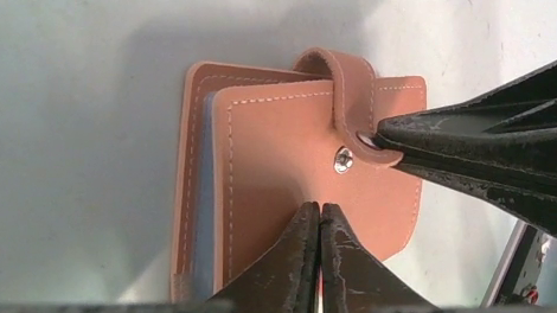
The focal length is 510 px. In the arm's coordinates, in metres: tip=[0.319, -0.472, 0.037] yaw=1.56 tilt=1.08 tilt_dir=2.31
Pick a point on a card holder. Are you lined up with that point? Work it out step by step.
Card holder: pixel (293, 161)
Spot straight below the gripper: (318, 211)
Offset right in the picture ≈ -0.007 m
Offset up in the picture ≈ 0.017 m
Picture right, in the arm's axes = (cos(yaw), sin(yaw)) = (cos(1.56), sin(1.56)) = (0.011, 1.000)
Picture up, in the arm's axes = (-sin(yaw), cos(yaw)) = (-1.000, 0.011)
Move = offset right * picture right + offset up * picture up = -0.007 * (0.011, 1.000) + 0.017 * (-1.000, 0.011) = (-0.017, -0.007) m
New position = tip + move = (0.319, -0.472) + (-0.017, -0.007) = (0.302, -0.479) m
Distance to move = sqrt((-0.017)^2 + (-0.007)^2) = 0.018 m
Lined up (within 0.02 m)? 0.018 < 0.02, so yes
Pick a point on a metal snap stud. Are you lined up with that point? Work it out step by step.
Metal snap stud: pixel (343, 161)
Spot straight below the gripper: (318, 211)
Offset right in the picture ≈ 0.015 m
Offset up in the picture ≈ 0.012 m
Picture right, in the arm's axes = (cos(yaw), sin(yaw)) = (cos(1.56), sin(1.56)) = (0.011, 1.000)
Picture up, in the arm's axes = (-sin(yaw), cos(yaw)) = (-1.000, 0.011)
Move = offset right * picture right + offset up * picture up = 0.015 * (0.011, 1.000) + 0.012 * (-1.000, 0.011) = (-0.012, 0.015) m
New position = tip + move = (0.319, -0.472) + (-0.012, 0.015) = (0.307, -0.457) m
Distance to move = sqrt((-0.012)^2 + 0.015^2) = 0.019 m
Lined up (within 0.02 m)? 0.019 < 0.02, so yes
